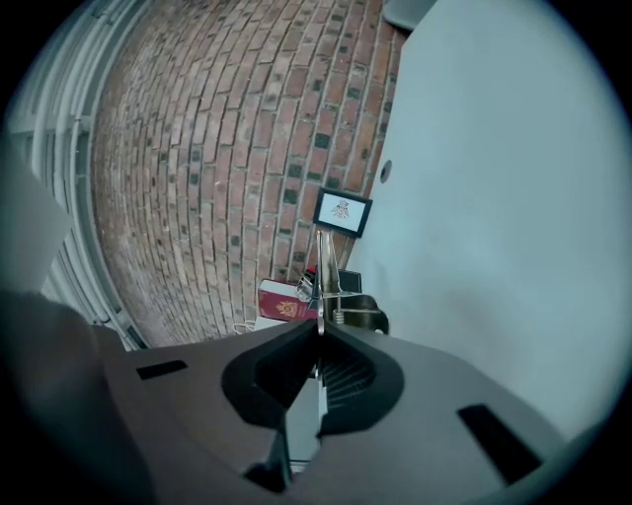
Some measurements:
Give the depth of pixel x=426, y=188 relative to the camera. Around 18.6 cm
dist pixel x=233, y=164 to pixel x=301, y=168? Around 21.2 cm
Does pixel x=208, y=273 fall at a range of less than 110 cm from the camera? Yes
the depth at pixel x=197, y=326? Around 69.6 cm
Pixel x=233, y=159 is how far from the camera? Around 37.6 cm
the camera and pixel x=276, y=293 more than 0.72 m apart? No
